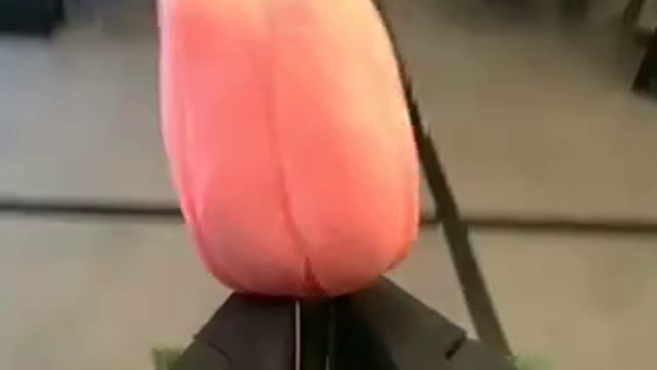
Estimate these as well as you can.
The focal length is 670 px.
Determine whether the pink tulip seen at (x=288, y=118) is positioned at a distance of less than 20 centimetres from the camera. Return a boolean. true
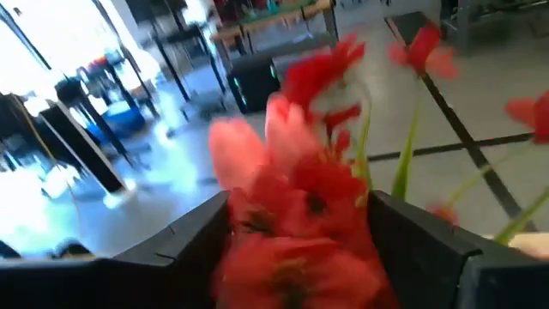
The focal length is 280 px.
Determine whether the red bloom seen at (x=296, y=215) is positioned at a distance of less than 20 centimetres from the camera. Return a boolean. true
